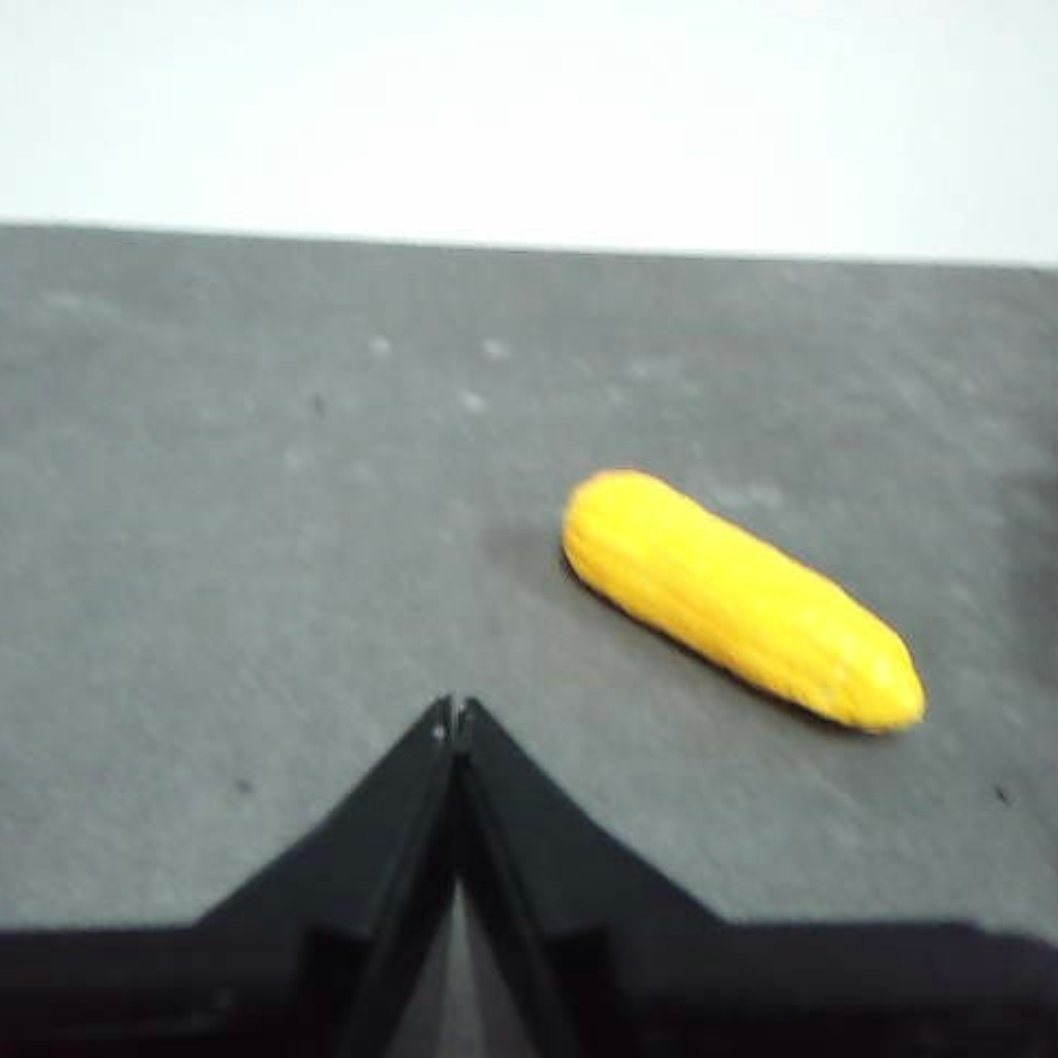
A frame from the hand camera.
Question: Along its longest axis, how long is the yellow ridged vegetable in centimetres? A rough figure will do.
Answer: 13 cm end to end.

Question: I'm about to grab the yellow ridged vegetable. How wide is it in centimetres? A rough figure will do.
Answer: Approximately 4 cm.

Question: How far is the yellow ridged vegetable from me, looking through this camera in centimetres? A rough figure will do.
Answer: Estimated at 33 cm.

